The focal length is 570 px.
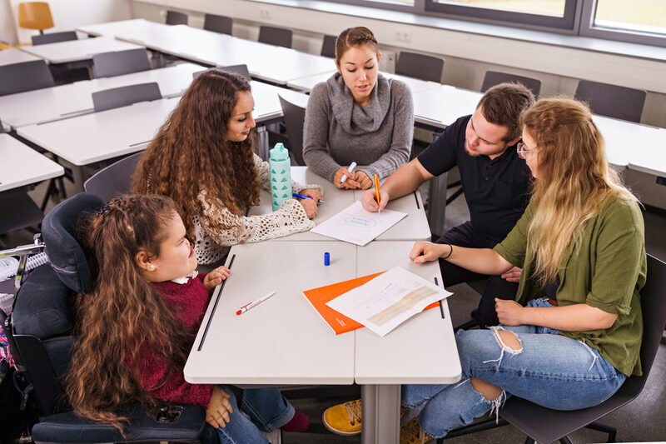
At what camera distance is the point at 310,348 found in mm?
1470

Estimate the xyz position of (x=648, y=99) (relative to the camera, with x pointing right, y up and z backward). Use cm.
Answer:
(197, 76, -355)

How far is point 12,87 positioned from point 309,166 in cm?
258

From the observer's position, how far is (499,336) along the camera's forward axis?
164 cm

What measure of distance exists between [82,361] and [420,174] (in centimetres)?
140

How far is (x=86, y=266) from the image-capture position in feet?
4.89

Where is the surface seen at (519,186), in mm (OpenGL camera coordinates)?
(683, 131, -2082)

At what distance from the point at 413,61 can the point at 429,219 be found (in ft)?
4.96

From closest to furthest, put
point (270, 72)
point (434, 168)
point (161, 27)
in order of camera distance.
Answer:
point (434, 168) → point (270, 72) → point (161, 27)

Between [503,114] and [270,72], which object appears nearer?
[503,114]

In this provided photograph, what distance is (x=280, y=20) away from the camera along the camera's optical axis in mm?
5836

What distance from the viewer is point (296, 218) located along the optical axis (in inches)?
80.6

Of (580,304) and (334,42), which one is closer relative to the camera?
(580,304)

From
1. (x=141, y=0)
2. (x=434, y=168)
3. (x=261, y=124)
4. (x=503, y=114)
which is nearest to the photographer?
(x=503, y=114)

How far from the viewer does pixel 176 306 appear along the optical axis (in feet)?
5.43

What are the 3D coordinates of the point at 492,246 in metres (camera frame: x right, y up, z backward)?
(0.63, -0.10, -2.27)

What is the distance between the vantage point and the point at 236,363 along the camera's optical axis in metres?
1.43

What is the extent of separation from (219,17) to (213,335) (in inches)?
206

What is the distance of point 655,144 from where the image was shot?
276 cm

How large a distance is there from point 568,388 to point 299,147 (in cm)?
184

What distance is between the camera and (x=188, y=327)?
1.65 metres

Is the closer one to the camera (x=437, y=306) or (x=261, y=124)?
(x=437, y=306)

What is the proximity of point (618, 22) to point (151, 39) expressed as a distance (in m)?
3.93
